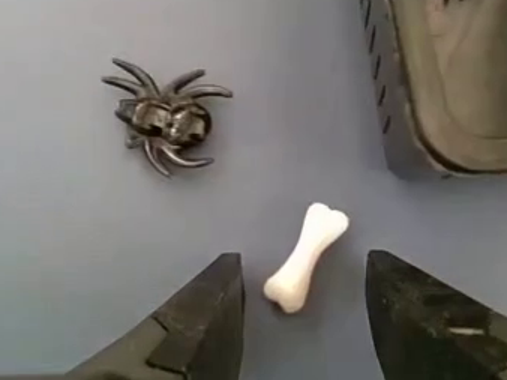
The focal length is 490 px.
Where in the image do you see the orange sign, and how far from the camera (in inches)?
no orange sign visible
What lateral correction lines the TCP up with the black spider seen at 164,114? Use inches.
1.3 inches to the left
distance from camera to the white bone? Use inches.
4.4 inches
